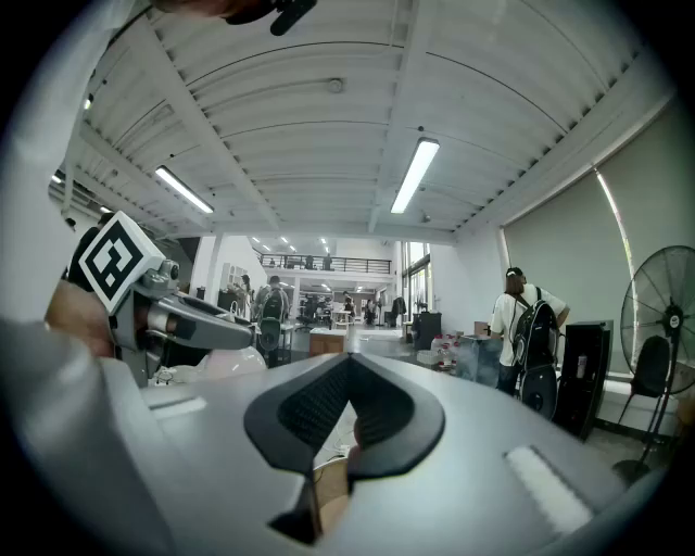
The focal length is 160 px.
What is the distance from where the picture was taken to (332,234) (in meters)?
3.127

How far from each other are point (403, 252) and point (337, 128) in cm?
596.0

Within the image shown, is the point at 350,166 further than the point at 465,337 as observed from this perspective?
No

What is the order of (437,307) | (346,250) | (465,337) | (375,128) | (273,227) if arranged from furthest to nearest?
(346,250), (437,307), (273,227), (465,337), (375,128)

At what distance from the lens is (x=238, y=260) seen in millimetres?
4661

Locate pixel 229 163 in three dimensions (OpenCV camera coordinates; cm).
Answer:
(-147.3, -134.8, 150.7)

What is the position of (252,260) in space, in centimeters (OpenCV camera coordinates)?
(-360.8, -50.9, 551.1)

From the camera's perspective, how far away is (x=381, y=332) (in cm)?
542.3

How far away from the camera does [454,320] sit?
121.67 inches

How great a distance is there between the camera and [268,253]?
619.7 cm

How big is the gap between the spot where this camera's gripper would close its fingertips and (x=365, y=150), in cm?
197.9

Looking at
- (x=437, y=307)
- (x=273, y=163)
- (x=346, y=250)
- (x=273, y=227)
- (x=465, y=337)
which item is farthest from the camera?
(x=346, y=250)

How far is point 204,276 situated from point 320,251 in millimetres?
4157

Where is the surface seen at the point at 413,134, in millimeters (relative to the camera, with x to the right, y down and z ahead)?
(605, -1355, 1249)

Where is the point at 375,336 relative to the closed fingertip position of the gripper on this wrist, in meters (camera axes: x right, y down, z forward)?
(0.770, 1.880, 4.781)

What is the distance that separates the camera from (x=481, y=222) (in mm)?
2335

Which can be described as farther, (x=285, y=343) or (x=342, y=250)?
(x=342, y=250)

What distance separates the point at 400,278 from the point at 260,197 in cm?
578.4

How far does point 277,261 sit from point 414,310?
5732 millimetres

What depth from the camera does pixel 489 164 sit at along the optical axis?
1.363m

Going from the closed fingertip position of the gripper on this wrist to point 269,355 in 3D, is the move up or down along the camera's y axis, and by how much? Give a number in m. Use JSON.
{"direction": "down", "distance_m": 1.306}

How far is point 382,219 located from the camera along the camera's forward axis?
9.779ft

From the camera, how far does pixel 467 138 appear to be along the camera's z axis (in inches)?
44.85

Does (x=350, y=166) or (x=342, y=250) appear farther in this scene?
(x=342, y=250)

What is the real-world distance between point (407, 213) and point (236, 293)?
3.775 metres

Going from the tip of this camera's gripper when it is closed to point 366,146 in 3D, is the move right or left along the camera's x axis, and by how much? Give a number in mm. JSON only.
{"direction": "right", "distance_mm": 172}

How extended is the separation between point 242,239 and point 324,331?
4.372m
